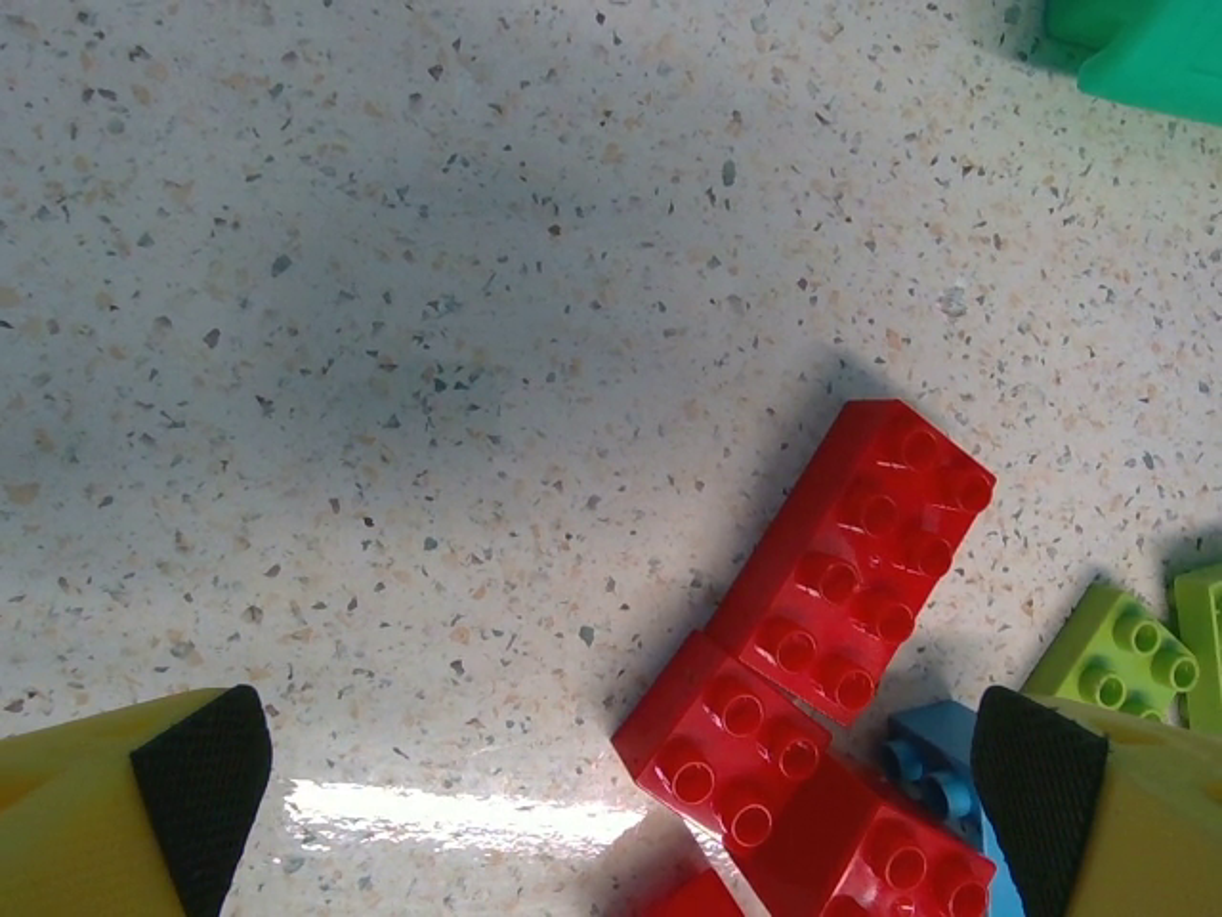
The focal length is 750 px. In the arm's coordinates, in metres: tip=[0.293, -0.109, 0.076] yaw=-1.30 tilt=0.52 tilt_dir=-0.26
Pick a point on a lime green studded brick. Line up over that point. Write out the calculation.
Lime green studded brick: pixel (1114, 652)
Where the gripper would land: (535, 609)
Error right in the image ~ 0.142 m
Error up in the image ~ -0.018 m
Image right, in the arm's axes = (cos(yaw), sin(yaw)) = (cos(-1.30), sin(-1.30)) = (0.267, -0.964)
Image up, in the arm's axes = (-sin(yaw), cos(yaw)) = (0.964, 0.267)
Move = error right * image right + error up * image up = 0.142 * (0.267, -0.964) + (-0.018) * (0.964, 0.267) = (0.021, -0.142) m
Goal = tip + move = (0.293, -0.109) + (0.021, -0.142) = (0.314, -0.251) m
Length of the move = sqrt(0.021**2 + (-0.142)**2) = 0.144 m
Lined up already (within 0.02 m)? 0.144 >= 0.02, so no
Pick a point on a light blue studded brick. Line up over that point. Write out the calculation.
Light blue studded brick: pixel (930, 761)
Where the gripper would land: (535, 609)
Error right in the image ~ 0.085 m
Error up in the image ~ -0.036 m
Image right, in the arm's axes = (cos(yaw), sin(yaw)) = (cos(-1.30), sin(-1.30)) = (0.267, -0.964)
Image up, in the arm's axes = (-sin(yaw), cos(yaw)) = (0.964, 0.267)
Move = error right * image right + error up * image up = 0.085 * (0.267, -0.964) + (-0.036) * (0.964, 0.267) = (-0.012, -0.092) m
Goal = tip + move = (0.293, -0.109) + (-0.012, -0.092) = (0.281, -0.201) m
Length of the move = sqrt((-0.012)**2 + (-0.092)**2) = 0.093 m
Lined up already (within 0.02 m)? 0.093 >= 0.02, so no
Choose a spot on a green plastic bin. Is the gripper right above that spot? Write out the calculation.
Green plastic bin: pixel (1146, 50)
Where the gripper would land: (535, 609)
Error right in the image ~ 0.115 m
Error up in the image ~ 0.112 m
Image right, in the arm's axes = (cos(yaw), sin(yaw)) = (cos(-1.30), sin(-1.30)) = (0.267, -0.964)
Image up, in the arm's axes = (-sin(yaw), cos(yaw)) = (0.964, 0.267)
Move = error right * image right + error up * image up = 0.115 * (0.267, -0.964) + 0.112 * (0.964, 0.267) = (0.139, -0.081) m
Goal = tip + move = (0.293, -0.109) + (0.139, -0.081) = (0.432, -0.190) m
Length of the move = sqrt(0.139**2 + (-0.081)**2) = 0.161 m
Lined up (within 0.02 m)? 0.161 >= 0.02, so no
